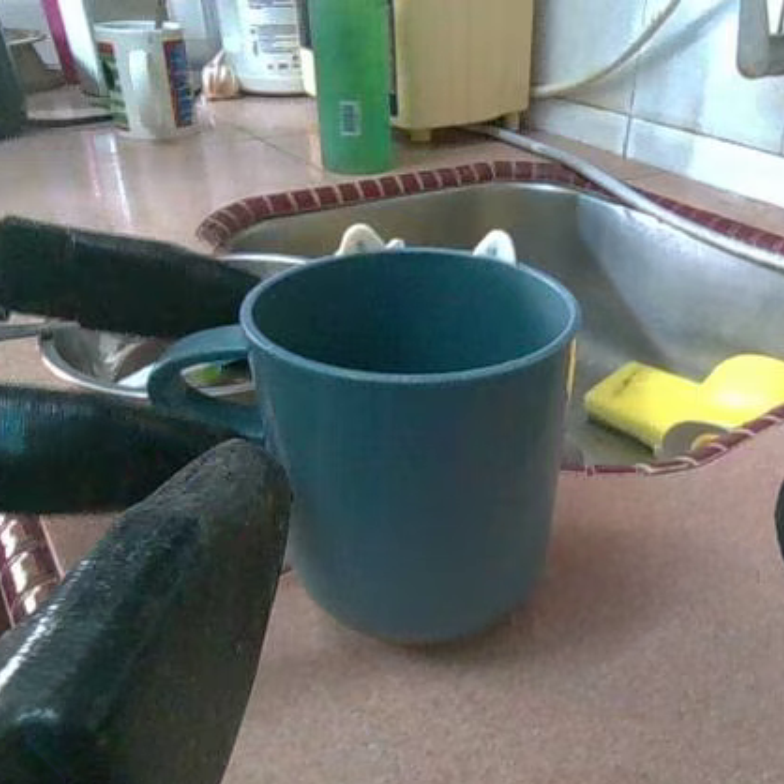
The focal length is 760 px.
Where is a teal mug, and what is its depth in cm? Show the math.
Pixel: (462, 338)
Edge pixels: (296, 268), (541, 567)
Size in the image = √((541 − 296)² + (567 − 268)²) = 387 px
True size ≈ 10.8 cm
Depth = focal length × true size ÷ size in the image = 760 × 10.8 ÷ 387 = 21.2 cm
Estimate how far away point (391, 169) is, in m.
0.655
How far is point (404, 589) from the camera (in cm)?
19.3
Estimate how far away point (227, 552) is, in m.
0.077
